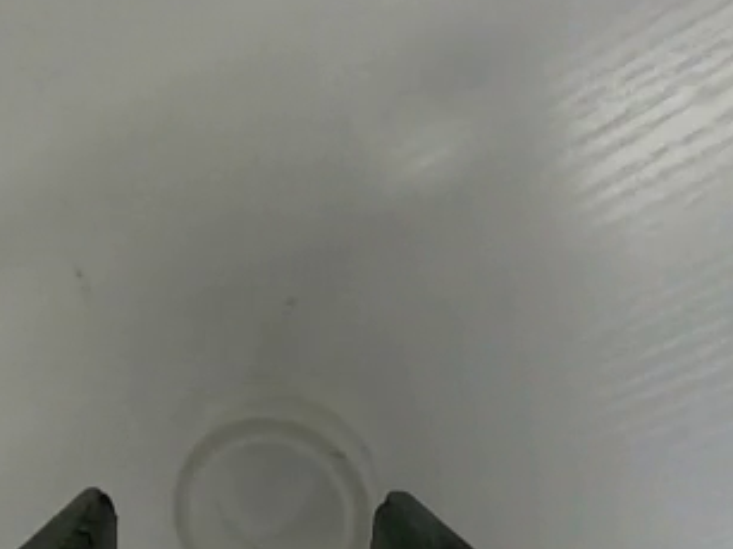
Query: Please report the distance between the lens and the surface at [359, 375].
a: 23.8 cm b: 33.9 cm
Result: a
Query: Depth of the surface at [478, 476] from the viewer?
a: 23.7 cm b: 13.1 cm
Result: a
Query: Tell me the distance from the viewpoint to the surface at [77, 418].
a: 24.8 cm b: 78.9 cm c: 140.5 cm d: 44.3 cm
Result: a
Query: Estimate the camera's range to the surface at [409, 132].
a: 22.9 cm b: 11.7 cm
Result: a
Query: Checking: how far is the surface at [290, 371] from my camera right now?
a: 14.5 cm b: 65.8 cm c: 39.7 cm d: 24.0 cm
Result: d
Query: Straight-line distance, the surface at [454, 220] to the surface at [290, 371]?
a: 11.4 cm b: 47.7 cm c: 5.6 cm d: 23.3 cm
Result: c
